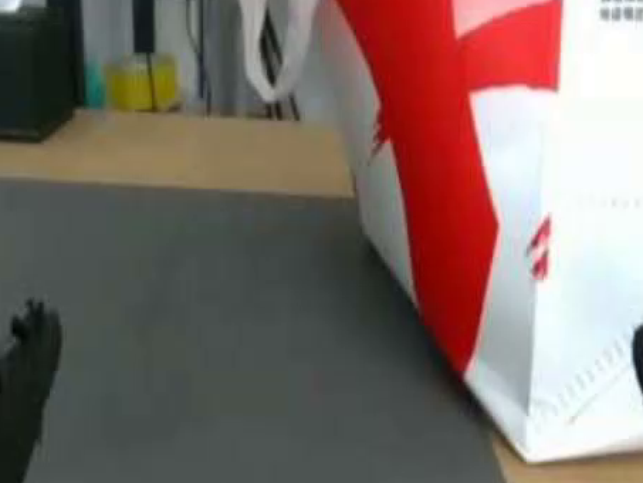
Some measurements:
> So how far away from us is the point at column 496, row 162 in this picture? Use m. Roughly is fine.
approximately 0.30 m
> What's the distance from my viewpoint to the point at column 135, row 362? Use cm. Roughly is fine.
approximately 39 cm
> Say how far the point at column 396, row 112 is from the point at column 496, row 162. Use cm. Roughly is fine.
approximately 6 cm
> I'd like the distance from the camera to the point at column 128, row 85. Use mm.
approximately 1103 mm
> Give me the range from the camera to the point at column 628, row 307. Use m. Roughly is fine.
approximately 0.31 m
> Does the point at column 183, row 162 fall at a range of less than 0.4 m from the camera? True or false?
false
